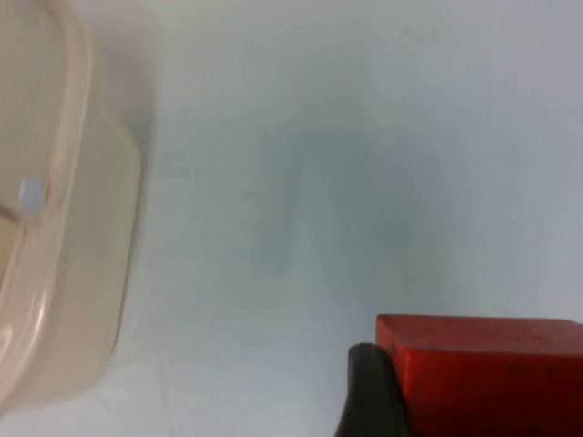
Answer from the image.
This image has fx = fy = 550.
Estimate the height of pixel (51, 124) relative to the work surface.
Roughly 15 cm
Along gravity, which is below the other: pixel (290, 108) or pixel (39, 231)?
Pixel (290, 108)
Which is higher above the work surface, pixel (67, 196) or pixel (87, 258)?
Pixel (67, 196)
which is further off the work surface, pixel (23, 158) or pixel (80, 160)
Pixel (23, 158)
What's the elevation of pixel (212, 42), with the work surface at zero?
Roughly 0 cm
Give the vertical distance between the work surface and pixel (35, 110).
Roughly 16 cm
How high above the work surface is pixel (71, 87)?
Roughly 14 cm
